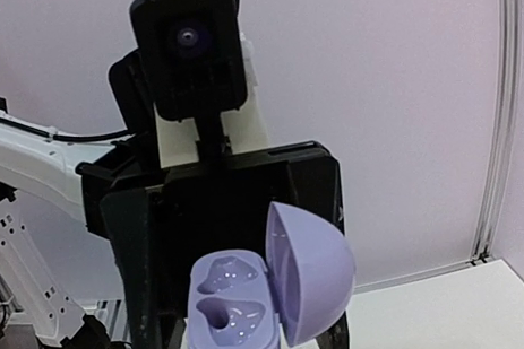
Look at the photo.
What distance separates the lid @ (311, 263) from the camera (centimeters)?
That's 8.2 centimeters.
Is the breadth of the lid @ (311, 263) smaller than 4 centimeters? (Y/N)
Y
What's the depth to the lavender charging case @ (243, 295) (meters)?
About 0.089 meters from the camera.
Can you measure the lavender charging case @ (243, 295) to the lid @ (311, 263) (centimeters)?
The distance is about 1.9 centimeters.
